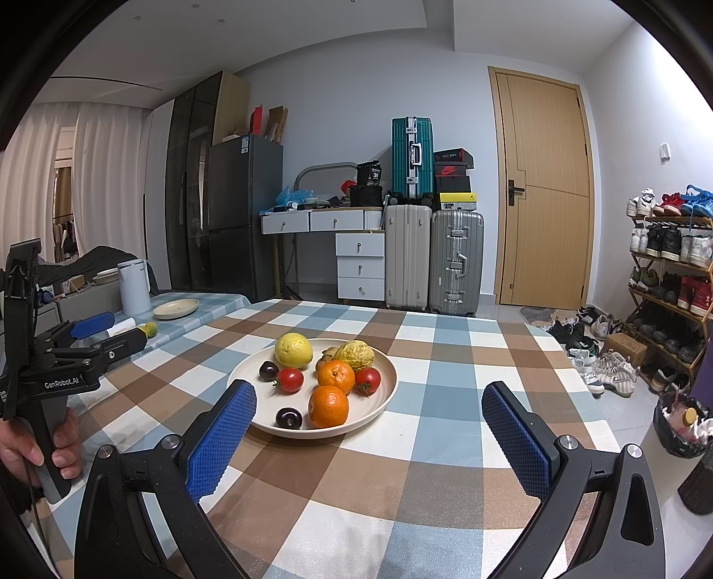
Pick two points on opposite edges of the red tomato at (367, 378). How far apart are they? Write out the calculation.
Physical size ≈ 3.3 cm
Endpoints: (366, 395), (369, 367)
Size in the image = √((369 - 366)² + (395 - 367)²) = 28 px
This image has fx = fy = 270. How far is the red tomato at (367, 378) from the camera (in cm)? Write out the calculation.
Distance = focal length × physical size / size in the image = 270 × 3.3 / 28 = 31.8 cm
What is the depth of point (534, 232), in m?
2.019
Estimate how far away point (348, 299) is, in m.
2.115
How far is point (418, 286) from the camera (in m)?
1.876
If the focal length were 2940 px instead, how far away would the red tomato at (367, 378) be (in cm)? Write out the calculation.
Distance = focal length × physical size / size in the image = 2940 × 3.3 / 28 = 346.5 cm
